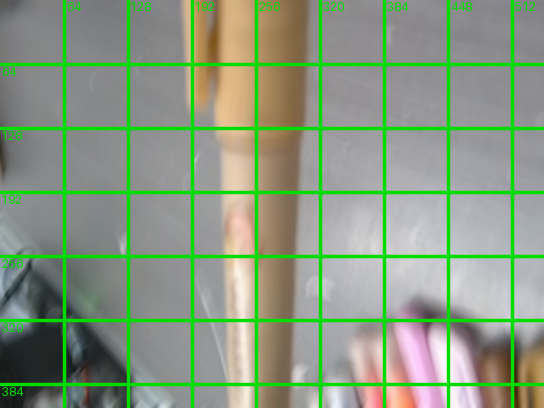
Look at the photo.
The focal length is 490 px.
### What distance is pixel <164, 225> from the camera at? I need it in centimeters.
I'd say 35.8 cm.

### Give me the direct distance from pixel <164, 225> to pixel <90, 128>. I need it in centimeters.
Roughly 11.1 cm in a straight line.

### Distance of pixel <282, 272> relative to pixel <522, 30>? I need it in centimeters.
Somewhere around 14.9 cm.

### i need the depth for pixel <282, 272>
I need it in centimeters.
Roughly 7.4 cm from the viewpoint.

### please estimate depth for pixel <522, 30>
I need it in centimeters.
Maybe 17.4 cm.

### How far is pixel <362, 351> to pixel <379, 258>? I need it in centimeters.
roughly 4.4 cm

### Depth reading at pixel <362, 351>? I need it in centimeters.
24.2 cm.

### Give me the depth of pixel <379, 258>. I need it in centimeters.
Its depth is about 23.7 cm.

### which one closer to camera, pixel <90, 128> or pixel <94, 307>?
Pixel <90, 128> is closer to the camera.

